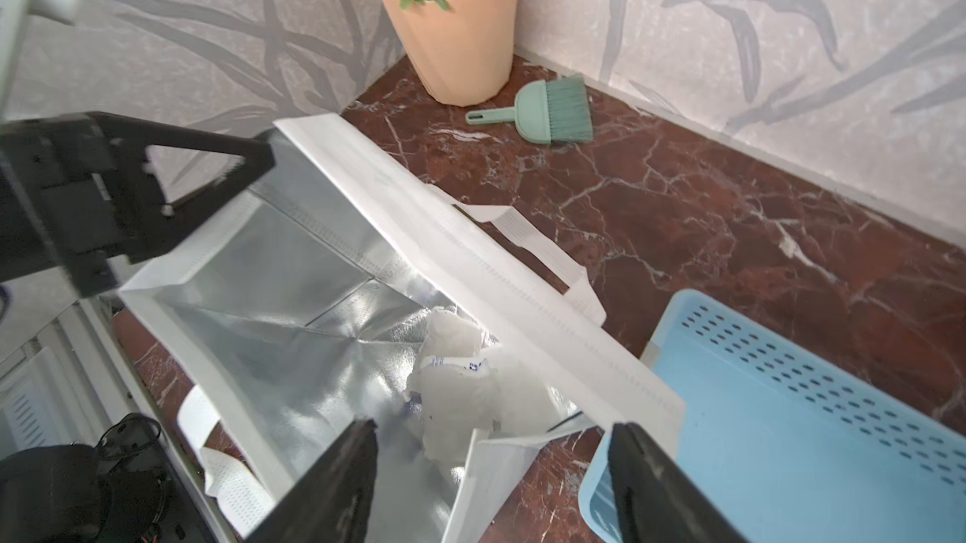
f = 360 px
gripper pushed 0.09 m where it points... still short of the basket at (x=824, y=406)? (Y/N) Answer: Y
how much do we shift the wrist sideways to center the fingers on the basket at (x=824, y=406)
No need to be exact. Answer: Roughly 0.31 m to the right.
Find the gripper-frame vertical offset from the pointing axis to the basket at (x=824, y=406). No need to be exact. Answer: Move the gripper 0.21 m down.
